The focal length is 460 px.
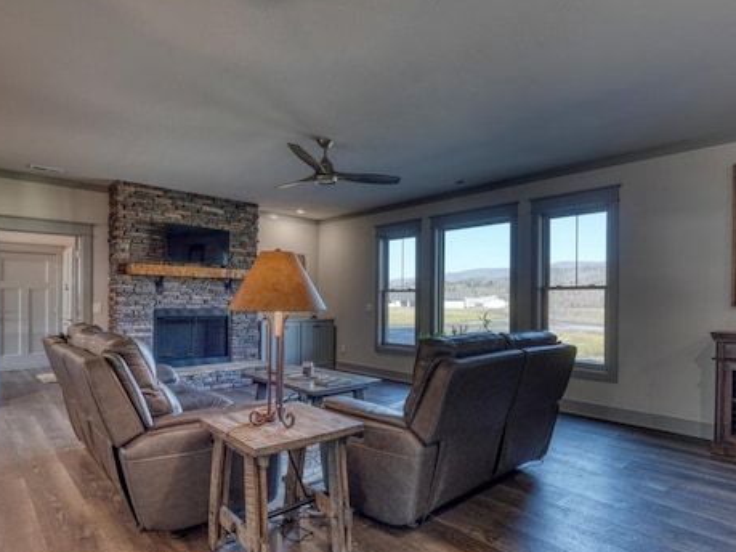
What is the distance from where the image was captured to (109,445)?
8.22 feet

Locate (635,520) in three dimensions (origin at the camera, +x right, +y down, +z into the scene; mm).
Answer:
(1548, 1412, 2496)

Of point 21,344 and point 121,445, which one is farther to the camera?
point 21,344

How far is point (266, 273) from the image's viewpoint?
217cm

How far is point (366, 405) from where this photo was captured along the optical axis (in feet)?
8.97

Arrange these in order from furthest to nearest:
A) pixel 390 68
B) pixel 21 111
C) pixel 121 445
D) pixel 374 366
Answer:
pixel 374 366
pixel 21 111
pixel 390 68
pixel 121 445

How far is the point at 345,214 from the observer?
786cm

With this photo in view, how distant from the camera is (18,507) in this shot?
9.02 ft

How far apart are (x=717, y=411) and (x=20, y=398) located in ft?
24.0

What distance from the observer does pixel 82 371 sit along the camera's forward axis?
7.81 ft

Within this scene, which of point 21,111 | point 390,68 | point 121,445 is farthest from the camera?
point 21,111

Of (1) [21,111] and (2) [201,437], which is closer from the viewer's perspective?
(2) [201,437]

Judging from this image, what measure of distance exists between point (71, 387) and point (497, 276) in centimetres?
459

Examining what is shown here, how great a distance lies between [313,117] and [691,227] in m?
3.54

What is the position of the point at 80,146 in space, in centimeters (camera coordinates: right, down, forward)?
(-277, -124, 467)

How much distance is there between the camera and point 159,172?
5603 mm

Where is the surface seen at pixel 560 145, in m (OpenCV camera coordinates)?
(1.81, -1.22, 4.30)

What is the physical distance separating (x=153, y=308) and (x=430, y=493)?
506 centimetres

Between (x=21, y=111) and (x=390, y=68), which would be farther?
(x=21, y=111)

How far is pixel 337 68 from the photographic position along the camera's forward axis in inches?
118

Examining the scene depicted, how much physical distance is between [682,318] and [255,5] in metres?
4.26

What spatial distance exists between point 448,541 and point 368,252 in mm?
5525

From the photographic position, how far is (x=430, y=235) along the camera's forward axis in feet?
21.5
